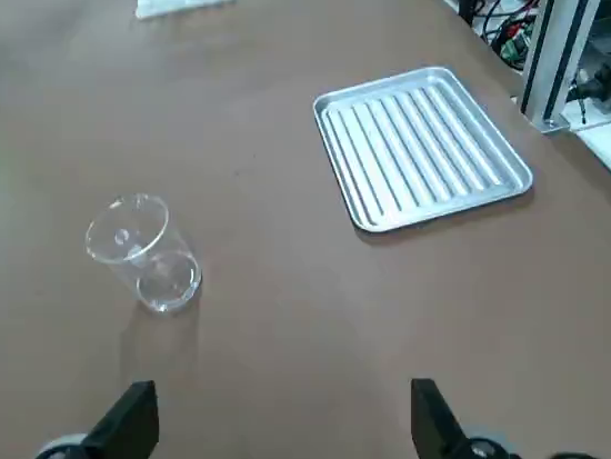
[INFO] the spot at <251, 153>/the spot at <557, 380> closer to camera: the spot at <557, 380>
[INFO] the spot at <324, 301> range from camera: 0.416 m
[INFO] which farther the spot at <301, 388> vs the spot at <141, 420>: the spot at <301, 388>
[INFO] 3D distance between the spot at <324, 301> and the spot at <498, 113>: 0.333 m
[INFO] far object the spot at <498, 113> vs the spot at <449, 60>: the spot at <449, 60>
